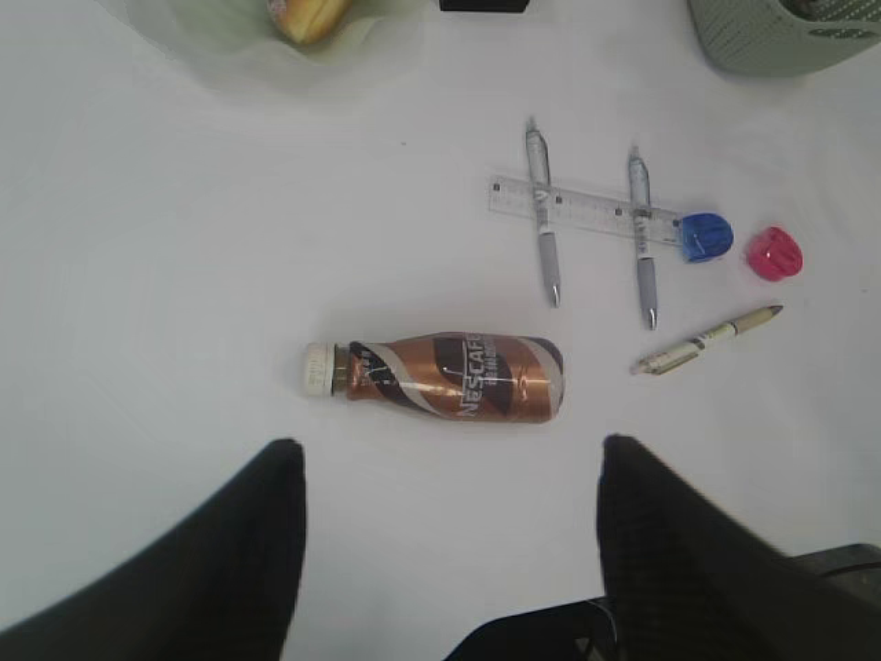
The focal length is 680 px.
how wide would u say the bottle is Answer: Approximately 50 mm.
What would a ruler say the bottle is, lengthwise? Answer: Approximately 160 mm.
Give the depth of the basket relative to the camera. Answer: Approximately 539 mm.
